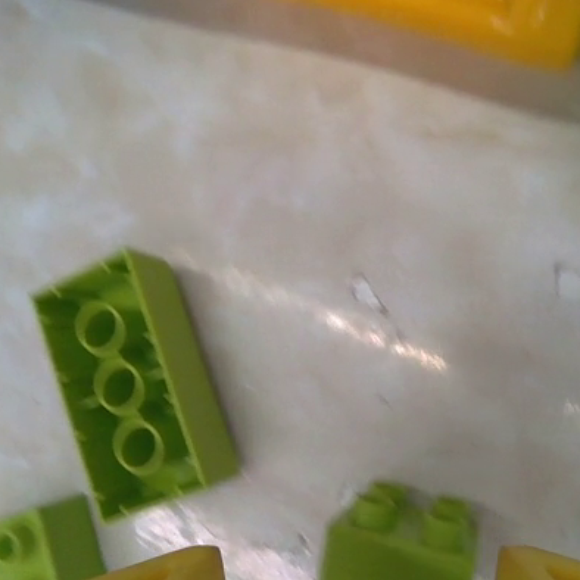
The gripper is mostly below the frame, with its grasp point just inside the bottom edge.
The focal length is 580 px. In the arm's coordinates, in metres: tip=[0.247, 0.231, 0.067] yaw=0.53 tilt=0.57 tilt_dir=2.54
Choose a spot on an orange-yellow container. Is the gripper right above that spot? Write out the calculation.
Orange-yellow container: pixel (535, 30)
Where the gripper would land: (392, 535)
Gap right in the picture ≈ 0.029 m
Gap up in the picture ≈ 0.099 m
Picture right, in the arm's axes = (cos(yaw), sin(yaw)) = (cos(0.53), sin(0.53)) = (0.863, 0.506)
Picture up, in the arm's axes = (-sin(yaw), cos(yaw)) = (-0.506, 0.863)
Move = gap right · picture right + gap up · picture up = 0.029 · (0.863, 0.506) + 0.099 · (-0.506, 0.863) = (-0.025, 0.100) m
Target = tip + move = (0.247, 0.231) + (-0.025, 0.100) = (0.222, 0.331) m
Length of the move = √((-0.025)² + 0.100²) = 0.103 m
Lined up (within 0.02 m)? 0.103 ≥ 0.02, so no
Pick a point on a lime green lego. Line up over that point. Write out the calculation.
Lime green lego: pixel (152, 432)
Where the gripper would land: (392, 535)
Gap right in the picture ≈ -0.066 m
Gap up in the picture ≈ 0.019 m
Picture right, in the arm's axes = (cos(yaw), sin(yaw)) = (cos(0.53), sin(0.53)) = (0.863, 0.506)
Picture up, in the arm's axes = (-sin(yaw), cos(yaw)) = (-0.506, 0.863)
Move = gap right · picture right + gap up · picture up = -0.066 · (0.863, 0.506) + 0.019 · (-0.506, 0.863) = (-0.067, -0.017) m
Target = tip + move = (0.247, 0.231) + (-0.067, -0.017) = (0.180, 0.214) m
Length of the move = √((-0.067)² + (-0.017)²) = 0.069 m
Lined up already (within 0.02 m)? 0.069 ≥ 0.02, so no
